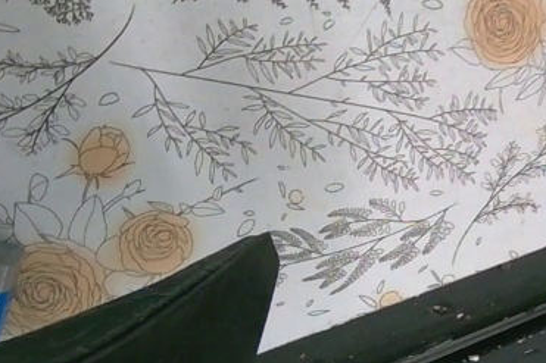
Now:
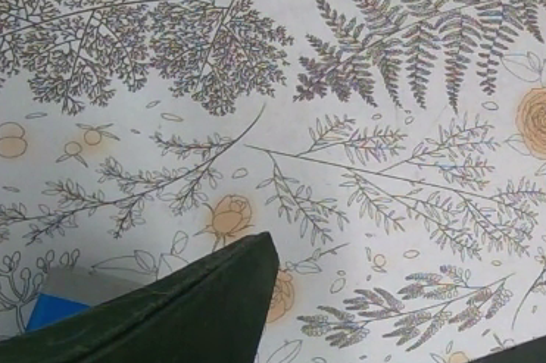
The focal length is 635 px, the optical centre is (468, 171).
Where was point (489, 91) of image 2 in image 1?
out of view
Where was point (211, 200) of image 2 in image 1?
[73, 134]
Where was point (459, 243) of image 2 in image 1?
[392, 172]
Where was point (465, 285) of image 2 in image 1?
[399, 220]
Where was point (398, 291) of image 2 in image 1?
[319, 230]
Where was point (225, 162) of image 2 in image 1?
[88, 85]
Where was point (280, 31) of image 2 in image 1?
out of view
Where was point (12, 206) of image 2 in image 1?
out of view
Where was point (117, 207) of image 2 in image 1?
out of view
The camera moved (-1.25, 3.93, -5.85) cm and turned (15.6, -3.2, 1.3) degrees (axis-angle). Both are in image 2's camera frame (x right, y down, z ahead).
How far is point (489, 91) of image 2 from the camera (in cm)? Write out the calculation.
In image 1: out of view, so can't triangulate
Estimated depth ≈ 34.3 cm
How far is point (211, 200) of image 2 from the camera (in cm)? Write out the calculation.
In image 1: (73, 134)
Lens distortion: small
Corrected for the turn = (73, 134) rotated by (-15.6, 3.2, -1.3) degrees = (114, 316)
Shift in y = 316 - 200 = 116 px
Pixels from centre = 316 - 171 = 145 px
Depth = (focal length · move down - pixels from centre · move ahead) / shift = (635 · 3.93 - 145 · (-5.85)) / 116 = (2495.55 - (-848.25)) / 116 = 3343.8 / 116 = 28.8 cm
